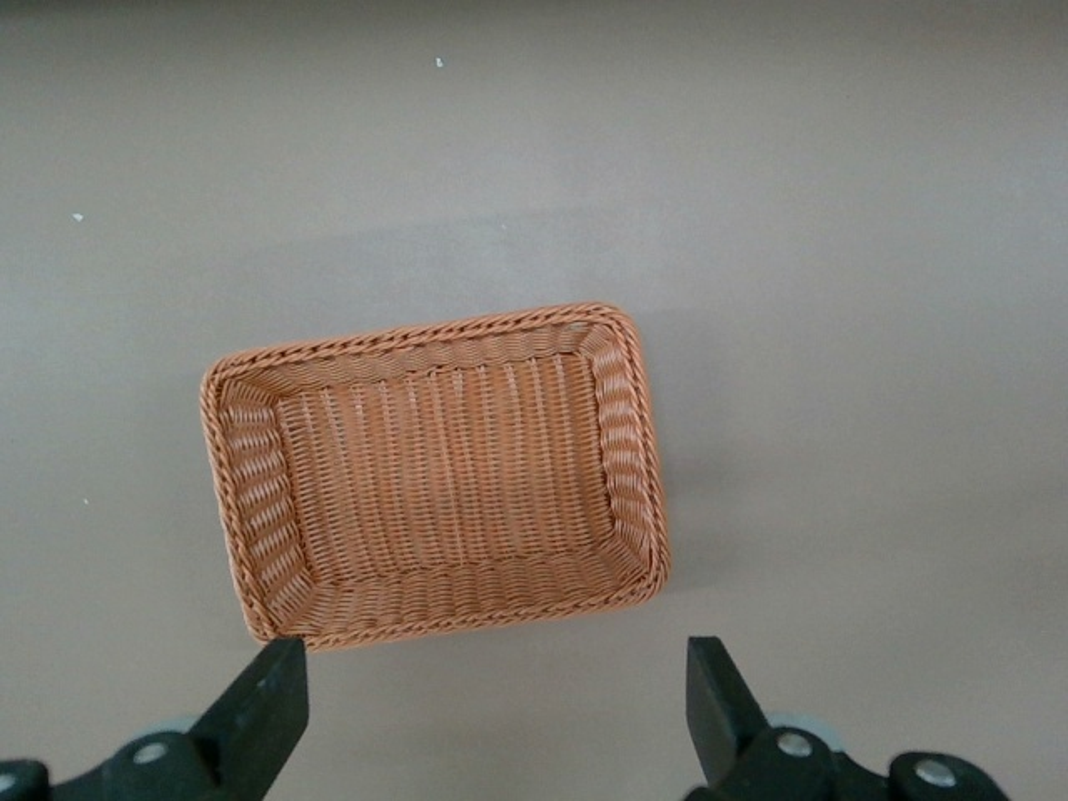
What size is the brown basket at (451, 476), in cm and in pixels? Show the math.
Physical size ≈ 33.9 cm
Edges: (220, 509), (655, 447)
Apparent size = sqrt((655 - 220)^2 + (509 - 447)^2) = 439 px
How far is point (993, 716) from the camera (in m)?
0.594
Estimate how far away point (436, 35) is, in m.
0.529
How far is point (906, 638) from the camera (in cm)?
58.5
